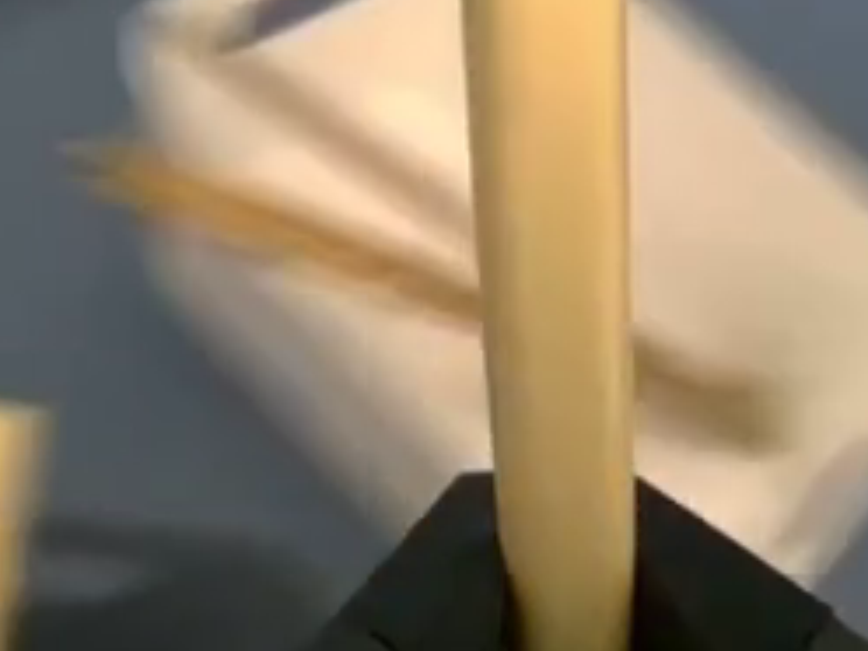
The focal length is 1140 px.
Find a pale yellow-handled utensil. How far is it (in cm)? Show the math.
Location: (547, 204)
Edge pixels: (479, 276), (626, 275)
Size in pixels = sqrt((626 - 479)^2 + (276 - 275)^2) = 147 px
Physical size: about 1.0 cm
Depth = focal length * physical size / size in pixels = 1140 * 1.0 / 147 = 7.8 cm
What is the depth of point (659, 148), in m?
0.340
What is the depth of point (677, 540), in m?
0.088
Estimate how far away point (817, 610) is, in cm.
7.6
